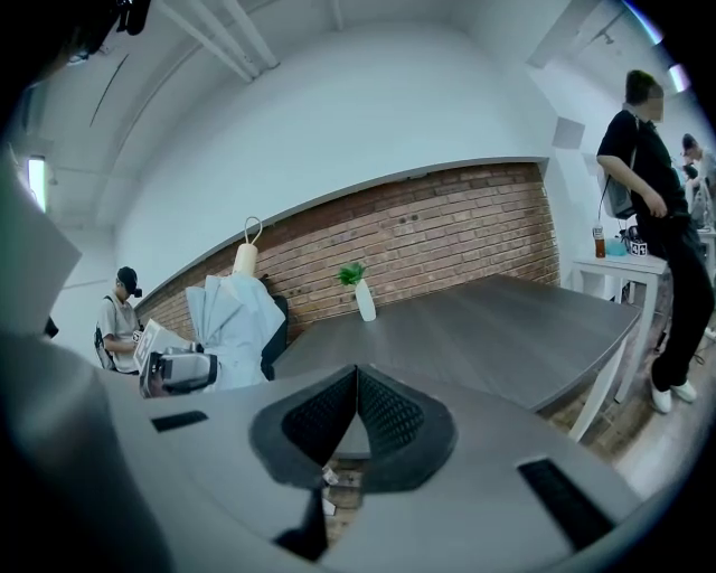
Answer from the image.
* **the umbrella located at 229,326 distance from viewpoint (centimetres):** 14
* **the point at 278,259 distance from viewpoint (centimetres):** 106
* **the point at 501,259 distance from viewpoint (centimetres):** 85
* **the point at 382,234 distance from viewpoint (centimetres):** 94
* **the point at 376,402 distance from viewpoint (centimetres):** 8
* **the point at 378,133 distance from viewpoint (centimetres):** 72
